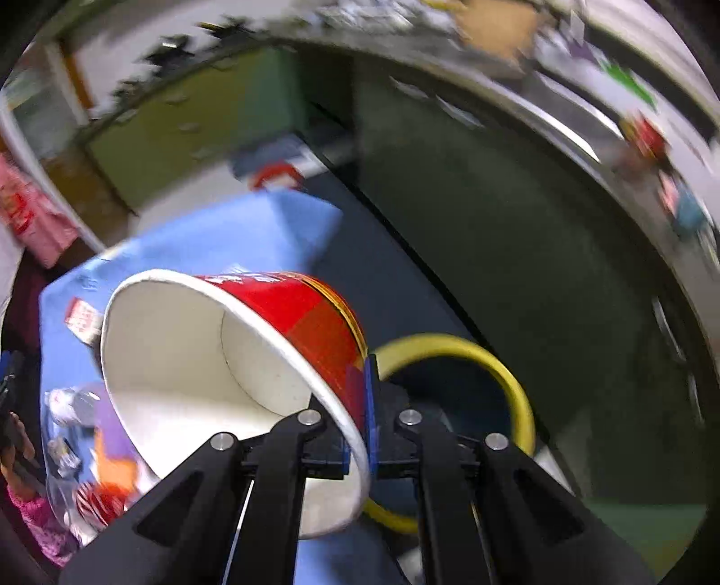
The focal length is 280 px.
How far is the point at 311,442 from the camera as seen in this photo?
72 mm

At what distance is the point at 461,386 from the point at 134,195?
6.732 ft

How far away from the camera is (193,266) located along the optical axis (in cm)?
32.1

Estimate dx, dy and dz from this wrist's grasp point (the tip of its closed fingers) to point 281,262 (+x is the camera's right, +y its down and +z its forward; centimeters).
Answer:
(-8.8, -7.5, 18.5)

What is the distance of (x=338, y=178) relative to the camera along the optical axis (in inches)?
56.28

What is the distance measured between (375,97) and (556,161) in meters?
0.620

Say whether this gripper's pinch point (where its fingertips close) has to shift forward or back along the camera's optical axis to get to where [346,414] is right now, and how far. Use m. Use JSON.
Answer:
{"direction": "back", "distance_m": 0.053}

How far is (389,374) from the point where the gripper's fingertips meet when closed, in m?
0.190

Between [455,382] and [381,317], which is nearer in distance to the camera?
[455,382]

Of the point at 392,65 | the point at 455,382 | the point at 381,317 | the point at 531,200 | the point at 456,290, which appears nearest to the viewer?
the point at 455,382

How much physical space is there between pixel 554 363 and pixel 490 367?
19.85 inches

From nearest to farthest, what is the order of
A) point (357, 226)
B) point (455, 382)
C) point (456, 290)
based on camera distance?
point (455, 382) → point (456, 290) → point (357, 226)

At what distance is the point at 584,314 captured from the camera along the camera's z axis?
17.87 inches

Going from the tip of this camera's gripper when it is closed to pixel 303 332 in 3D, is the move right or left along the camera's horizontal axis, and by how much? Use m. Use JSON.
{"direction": "left", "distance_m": 0.018}

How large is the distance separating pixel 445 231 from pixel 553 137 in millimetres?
504

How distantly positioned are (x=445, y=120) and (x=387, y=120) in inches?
10.58

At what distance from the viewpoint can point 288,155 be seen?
1582 millimetres

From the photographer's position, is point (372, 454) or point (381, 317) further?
point (381, 317)

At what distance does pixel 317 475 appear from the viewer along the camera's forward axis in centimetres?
6.6

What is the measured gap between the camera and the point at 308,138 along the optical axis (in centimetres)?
152.0

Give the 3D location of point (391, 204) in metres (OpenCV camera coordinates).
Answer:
(0.140, -0.364, 1.069)

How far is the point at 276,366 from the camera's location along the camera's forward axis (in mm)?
164

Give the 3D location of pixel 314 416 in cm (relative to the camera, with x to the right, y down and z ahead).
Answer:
(-1.3, 3.8, 8.1)

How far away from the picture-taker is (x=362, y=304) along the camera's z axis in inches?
42.62

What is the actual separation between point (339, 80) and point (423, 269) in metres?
0.854

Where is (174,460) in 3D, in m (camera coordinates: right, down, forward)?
(-0.103, 0.094, 0.111)

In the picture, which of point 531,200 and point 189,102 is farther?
point 189,102
